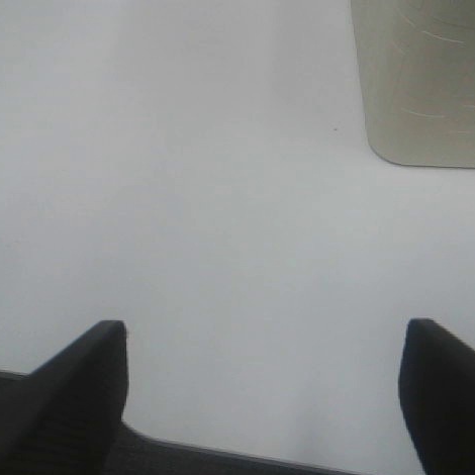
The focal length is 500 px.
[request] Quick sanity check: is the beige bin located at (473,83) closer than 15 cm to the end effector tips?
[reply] No.
